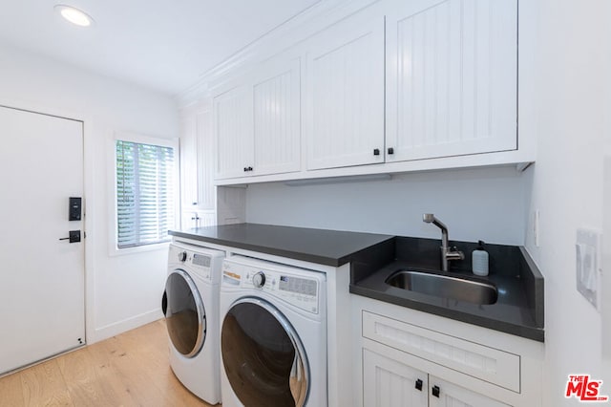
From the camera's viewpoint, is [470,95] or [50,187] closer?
[470,95]

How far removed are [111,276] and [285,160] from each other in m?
2.12

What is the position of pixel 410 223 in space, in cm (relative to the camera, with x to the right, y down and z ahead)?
(66, 12, 158)

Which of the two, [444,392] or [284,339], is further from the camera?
[284,339]

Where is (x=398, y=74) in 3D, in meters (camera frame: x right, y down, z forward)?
(0.46, -0.64, 1.25)

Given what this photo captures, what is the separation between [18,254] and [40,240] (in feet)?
0.50

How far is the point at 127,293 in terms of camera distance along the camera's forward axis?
2533mm

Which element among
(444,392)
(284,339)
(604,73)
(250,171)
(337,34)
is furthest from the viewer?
(250,171)

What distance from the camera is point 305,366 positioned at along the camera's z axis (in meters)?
1.07

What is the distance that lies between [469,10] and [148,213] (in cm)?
301

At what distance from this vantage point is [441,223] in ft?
4.49

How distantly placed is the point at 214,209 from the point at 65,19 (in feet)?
5.35

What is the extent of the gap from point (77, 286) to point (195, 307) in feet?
4.83

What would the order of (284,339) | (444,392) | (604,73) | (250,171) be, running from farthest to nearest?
(250,171) → (284,339) → (444,392) → (604,73)

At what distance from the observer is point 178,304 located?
174 cm

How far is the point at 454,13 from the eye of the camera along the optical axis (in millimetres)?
1088

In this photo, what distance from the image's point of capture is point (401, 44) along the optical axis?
4.06ft

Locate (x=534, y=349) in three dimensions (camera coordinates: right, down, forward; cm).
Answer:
(69, 44, 76)

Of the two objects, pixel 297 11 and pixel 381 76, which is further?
pixel 297 11

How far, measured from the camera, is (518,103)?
0.96 metres

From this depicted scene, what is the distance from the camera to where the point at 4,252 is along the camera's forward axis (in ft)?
6.18

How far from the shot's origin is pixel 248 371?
4.28 ft

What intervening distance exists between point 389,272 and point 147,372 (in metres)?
1.95
